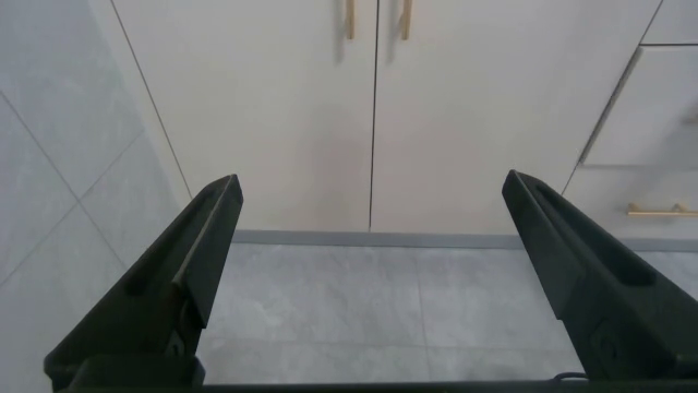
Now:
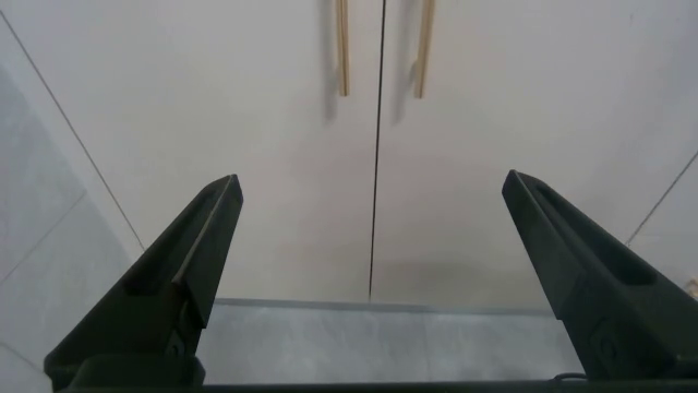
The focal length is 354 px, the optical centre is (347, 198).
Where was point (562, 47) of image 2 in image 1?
[501, 1]
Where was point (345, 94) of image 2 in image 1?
[350, 37]
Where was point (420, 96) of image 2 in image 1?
[406, 38]
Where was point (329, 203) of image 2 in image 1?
[337, 133]
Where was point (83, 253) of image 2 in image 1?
[144, 175]
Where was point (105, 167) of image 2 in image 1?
[166, 102]
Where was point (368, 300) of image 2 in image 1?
[368, 230]
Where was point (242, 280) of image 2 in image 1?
[264, 209]
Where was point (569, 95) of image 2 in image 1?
[511, 38]
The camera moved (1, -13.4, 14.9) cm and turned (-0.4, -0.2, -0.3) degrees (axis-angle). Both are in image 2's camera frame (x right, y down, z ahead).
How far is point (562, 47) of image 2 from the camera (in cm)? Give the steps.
Same point in image 1: (501, 1)
Lens distortion: small
Corrected for the turn = (501, 1) rotated by (0.4, 0.2, 0.3) degrees = (504, -2)
Shift in x = 504 - 562 = -58 px
Pixels from centre = 504 - 347 = 157 px
Depth = (focal length * move right - pixels from centre * move ahead) / shift = (354 * 1 - 157 * 14.9) / (-58) = (354 - 2339.3) / (-58) = -1985.3 / (-58) = 34.2 cm
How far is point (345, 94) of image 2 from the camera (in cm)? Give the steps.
Same point in image 1: (350, 37)
Lens distortion: small
Corrected for the turn = (350, 37) rotated by (0.4, 0.2, 0.3) degrees = (352, 34)
Shift in y = 34 - 94 = -60 px
Pixels from centre = 34 - 198 = -164 px
Depth = (focal length * move down - pixels from centre * move ahead) / shift = (354 * (-13.4) - (-164) * 14.9) / (-60) = (-4743.6 - (-2443.6)) / (-60) = -2300 / (-60) = 38.3 cm
